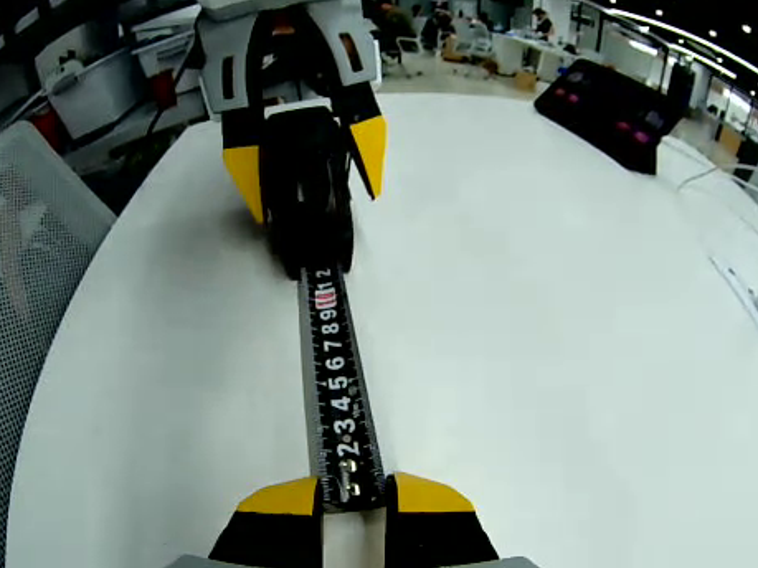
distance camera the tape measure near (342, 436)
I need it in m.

0.128m

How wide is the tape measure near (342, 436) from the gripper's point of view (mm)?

25mm

